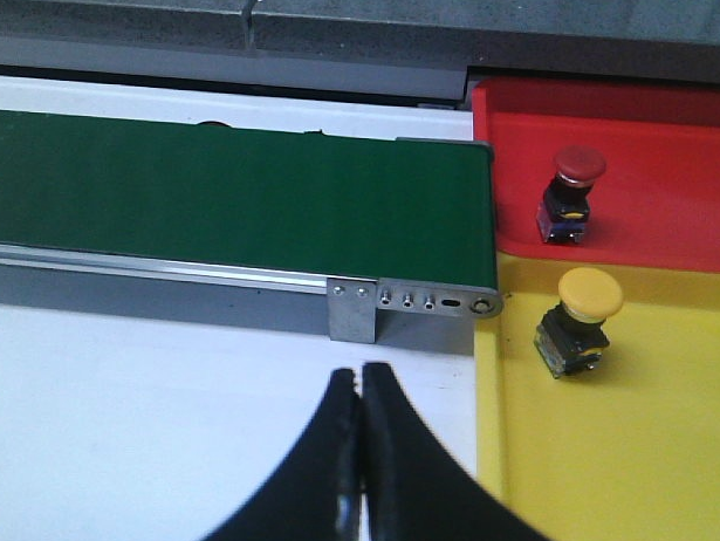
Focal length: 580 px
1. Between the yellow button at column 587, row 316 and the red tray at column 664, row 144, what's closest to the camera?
the yellow button
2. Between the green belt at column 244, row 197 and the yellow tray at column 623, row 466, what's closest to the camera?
the yellow tray
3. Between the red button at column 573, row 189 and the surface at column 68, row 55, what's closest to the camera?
the red button at column 573, row 189
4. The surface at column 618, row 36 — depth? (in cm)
52.7 centimetres
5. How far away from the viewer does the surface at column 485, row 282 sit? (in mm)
367 millimetres
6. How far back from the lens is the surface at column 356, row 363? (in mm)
409 millimetres
